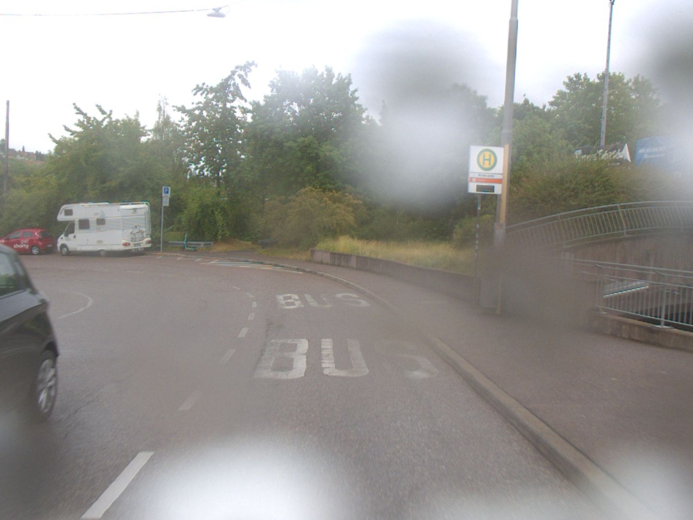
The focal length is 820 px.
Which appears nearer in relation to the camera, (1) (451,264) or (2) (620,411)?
(2) (620,411)

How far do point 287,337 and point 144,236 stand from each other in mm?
35376

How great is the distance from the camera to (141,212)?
1867 inches

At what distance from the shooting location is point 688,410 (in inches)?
288

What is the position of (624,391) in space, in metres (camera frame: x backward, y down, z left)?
(-8.21, 1.25, -2.78)

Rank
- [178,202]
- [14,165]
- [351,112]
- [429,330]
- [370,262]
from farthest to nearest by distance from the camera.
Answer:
1. [14,165]
2. [178,202]
3. [351,112]
4. [370,262]
5. [429,330]

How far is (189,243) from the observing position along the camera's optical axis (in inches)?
1918

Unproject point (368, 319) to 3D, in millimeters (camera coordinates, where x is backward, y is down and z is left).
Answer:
(-16686, 1156, -437)

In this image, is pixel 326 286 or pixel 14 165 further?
pixel 14 165

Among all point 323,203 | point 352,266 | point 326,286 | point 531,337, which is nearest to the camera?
point 531,337

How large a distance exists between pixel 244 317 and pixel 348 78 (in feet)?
111

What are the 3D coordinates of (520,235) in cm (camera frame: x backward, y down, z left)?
(-2058, -59, -438)

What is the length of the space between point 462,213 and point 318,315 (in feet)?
108

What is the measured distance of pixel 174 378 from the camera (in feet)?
31.1

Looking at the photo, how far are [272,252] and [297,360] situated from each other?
32.6 meters

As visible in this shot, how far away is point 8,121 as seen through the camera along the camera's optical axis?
180ft

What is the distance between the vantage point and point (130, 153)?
174ft

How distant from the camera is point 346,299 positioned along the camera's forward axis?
21221 mm

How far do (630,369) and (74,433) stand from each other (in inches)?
248

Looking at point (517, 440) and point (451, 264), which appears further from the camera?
point (451, 264)

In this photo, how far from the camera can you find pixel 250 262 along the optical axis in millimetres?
39640

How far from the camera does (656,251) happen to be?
19.4 meters

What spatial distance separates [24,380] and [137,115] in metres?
52.5
